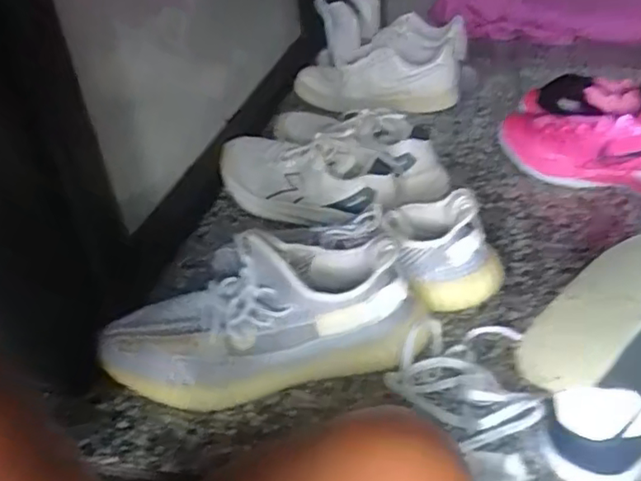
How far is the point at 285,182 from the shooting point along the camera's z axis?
2.518ft

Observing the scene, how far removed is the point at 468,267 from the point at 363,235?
111 millimetres

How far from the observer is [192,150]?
45.36 inches

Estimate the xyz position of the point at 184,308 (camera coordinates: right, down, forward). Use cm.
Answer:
(-12.7, 6.3, 58.6)

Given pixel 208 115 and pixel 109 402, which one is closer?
pixel 109 402

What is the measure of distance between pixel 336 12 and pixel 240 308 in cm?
66.8

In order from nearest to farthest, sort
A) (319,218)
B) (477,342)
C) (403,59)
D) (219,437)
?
1. (219,437)
2. (477,342)
3. (319,218)
4. (403,59)

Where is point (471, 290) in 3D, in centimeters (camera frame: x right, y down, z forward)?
(15.5, 5.1, 60.8)

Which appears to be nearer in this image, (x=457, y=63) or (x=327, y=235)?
(x=327, y=235)

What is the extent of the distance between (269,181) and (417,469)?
485mm

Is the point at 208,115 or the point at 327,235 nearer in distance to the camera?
the point at 327,235

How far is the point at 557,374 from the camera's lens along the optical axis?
16.66 inches

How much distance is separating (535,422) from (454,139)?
0.562 metres

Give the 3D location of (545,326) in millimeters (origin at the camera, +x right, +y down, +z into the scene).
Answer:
(179, 68, 464)

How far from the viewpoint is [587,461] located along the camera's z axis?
445 millimetres

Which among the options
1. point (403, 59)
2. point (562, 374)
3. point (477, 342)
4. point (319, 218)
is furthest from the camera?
point (403, 59)

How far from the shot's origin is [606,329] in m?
0.446

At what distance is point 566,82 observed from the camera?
0.887m

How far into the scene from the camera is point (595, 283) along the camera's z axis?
0.492m

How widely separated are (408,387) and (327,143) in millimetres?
329

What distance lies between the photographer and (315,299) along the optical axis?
52.4 cm

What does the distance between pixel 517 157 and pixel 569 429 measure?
0.512m

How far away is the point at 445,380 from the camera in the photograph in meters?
0.546
